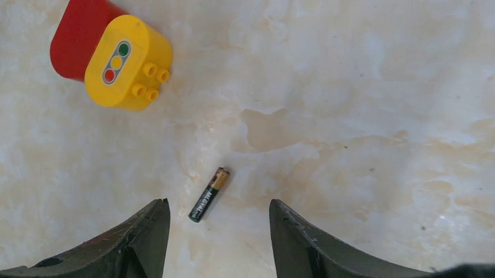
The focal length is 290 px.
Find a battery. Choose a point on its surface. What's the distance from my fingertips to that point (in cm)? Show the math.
Where the fingertips would meet: at (217, 205), depth: about 14.9 cm
Battery: at (217, 182), depth: about 20.0 cm
Ahead = object depth - fingertip depth = 20.0 - 14.9 = 5.1 cm
Right of the fingertips: about -0.1 cm
Down from the fingertips: about -0.8 cm
Total distance = sqrt(ahead^2 + right^2 + down^2) = sqrt(5.1^2 + (-0.1)^2 + (-0.8)^2) = 5.2 cm
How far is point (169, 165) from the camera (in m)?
0.221
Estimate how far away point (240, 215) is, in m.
0.204
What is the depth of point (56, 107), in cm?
25.4
